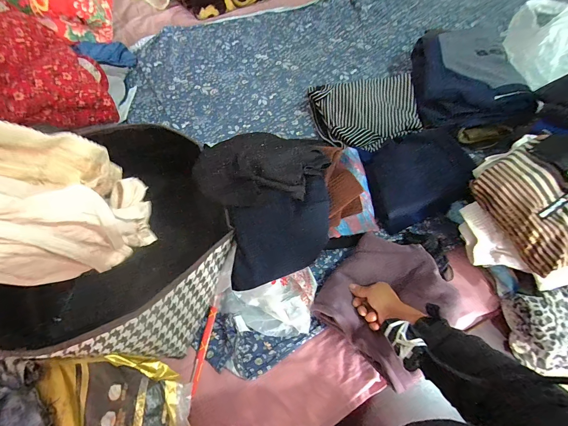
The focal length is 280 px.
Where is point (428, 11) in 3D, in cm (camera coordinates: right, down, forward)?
(57.8, -80.7, 113.1)

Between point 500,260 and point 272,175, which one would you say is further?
point 500,260

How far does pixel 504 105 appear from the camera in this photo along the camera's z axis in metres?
0.733

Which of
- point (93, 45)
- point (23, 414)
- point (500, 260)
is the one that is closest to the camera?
point (23, 414)

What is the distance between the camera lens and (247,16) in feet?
3.569

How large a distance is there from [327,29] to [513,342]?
110.4 cm

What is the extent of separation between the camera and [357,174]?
0.637 m

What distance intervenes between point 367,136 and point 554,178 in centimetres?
40.2

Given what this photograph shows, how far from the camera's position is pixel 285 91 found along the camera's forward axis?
2.970 feet

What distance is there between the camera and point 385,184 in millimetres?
670

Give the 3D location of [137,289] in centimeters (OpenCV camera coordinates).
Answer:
(-33.5, 17.4, 64.4)

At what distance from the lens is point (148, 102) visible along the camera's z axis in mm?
856

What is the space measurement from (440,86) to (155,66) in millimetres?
881

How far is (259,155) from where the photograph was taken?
478 millimetres

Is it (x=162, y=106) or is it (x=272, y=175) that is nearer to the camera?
(x=272, y=175)

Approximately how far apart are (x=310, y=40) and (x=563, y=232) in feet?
3.081

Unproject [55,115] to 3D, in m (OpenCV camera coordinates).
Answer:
(-0.520, -0.223, 0.643)

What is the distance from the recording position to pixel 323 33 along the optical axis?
1047 mm

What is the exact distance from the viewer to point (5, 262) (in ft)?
0.545

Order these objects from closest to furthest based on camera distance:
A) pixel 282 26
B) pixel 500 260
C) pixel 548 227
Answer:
pixel 548 227 < pixel 500 260 < pixel 282 26

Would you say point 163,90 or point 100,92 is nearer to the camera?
point 100,92

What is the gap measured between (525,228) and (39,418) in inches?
31.74

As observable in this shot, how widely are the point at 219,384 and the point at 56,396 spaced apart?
237mm
